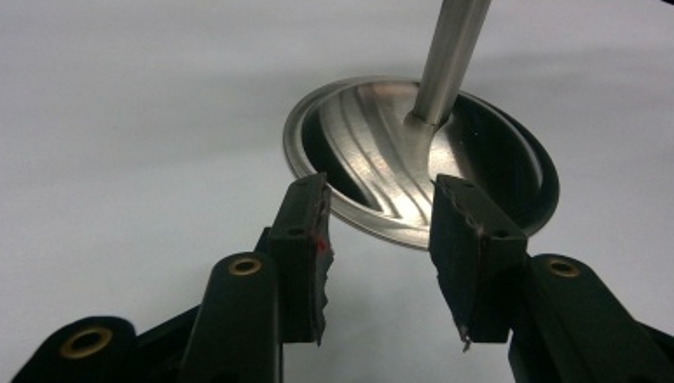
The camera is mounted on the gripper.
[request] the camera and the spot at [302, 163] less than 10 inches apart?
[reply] yes
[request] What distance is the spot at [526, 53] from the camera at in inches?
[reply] About 12.7 inches from the camera.
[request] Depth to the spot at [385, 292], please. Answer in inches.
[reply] The spot at [385, 292] sits about 5.3 inches away.
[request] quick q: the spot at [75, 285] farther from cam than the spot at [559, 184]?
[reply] no
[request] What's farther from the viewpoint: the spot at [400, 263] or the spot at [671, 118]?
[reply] Probably the spot at [671, 118].
